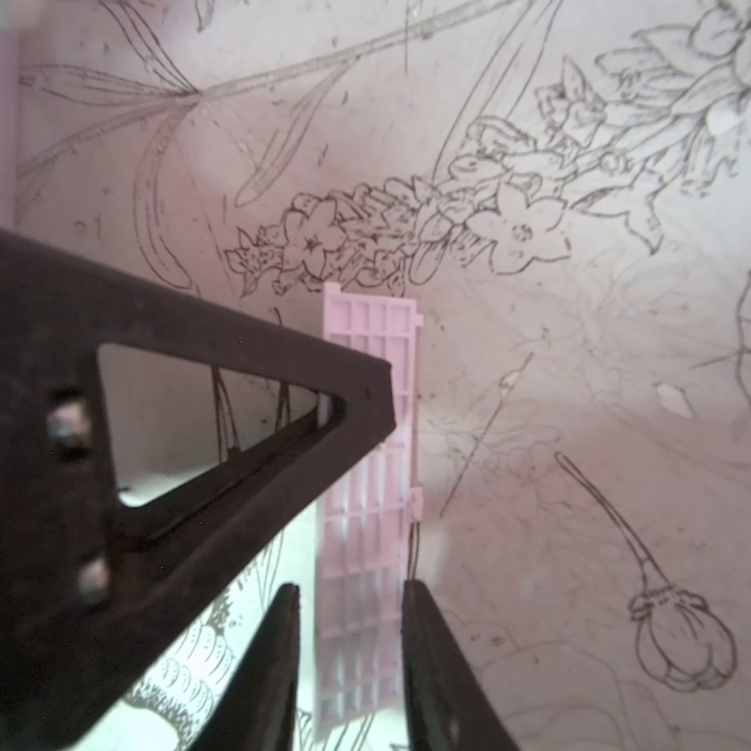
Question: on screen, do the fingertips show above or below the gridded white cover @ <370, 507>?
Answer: below

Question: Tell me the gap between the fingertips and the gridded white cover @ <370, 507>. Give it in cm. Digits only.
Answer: 2.1

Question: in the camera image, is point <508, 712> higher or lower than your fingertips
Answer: lower

